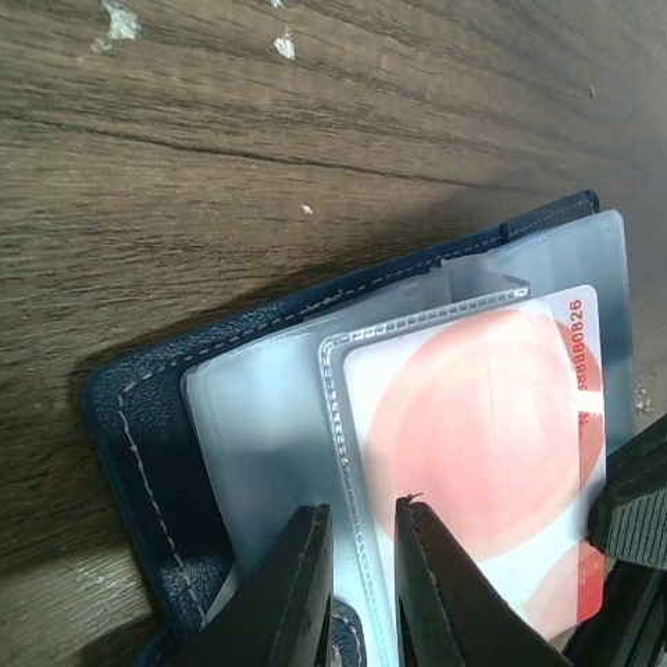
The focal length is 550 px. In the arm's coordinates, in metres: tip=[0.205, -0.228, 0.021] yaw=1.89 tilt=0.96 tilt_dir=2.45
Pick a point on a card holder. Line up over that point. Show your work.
Card holder: at (134, 402)
Where the gripper would land: (359, 535)
Offset right in the picture ≈ -0.035 m
Offset up in the picture ≈ 0.026 m
Picture right, in the arm's axes = (cos(yaw), sin(yaw)) = (cos(1.89), sin(1.89)) = (-0.314, 0.949)
Picture up, in the arm's axes = (-sin(yaw), cos(yaw)) = (-0.949, -0.314)
Move = offset right × picture right + offset up × picture up = -0.035 × (-0.314, 0.949) + 0.026 × (-0.949, -0.314) = (-0.014, -0.041) m
Goal = tip + move = (0.205, -0.228) + (-0.014, -0.041) = (0.191, -0.269) m
Length of the move = √((-0.014)² + (-0.041)²) = 0.043 m
Already lined up (within 0.02 m)? 0.043 ≥ 0.02, so no
